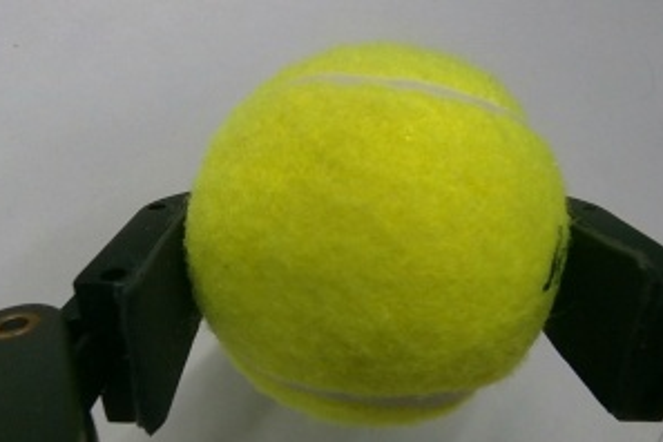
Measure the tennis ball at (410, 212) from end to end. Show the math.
Physical span ≈ 6.7 cm
Endpoints: (214, 333), (536, 136)
Span in pixels = √((536 - 214)² + (333 - 136)²) = 377 px
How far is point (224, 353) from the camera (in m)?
0.138
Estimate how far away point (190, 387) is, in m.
0.133
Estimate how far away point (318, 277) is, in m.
0.075
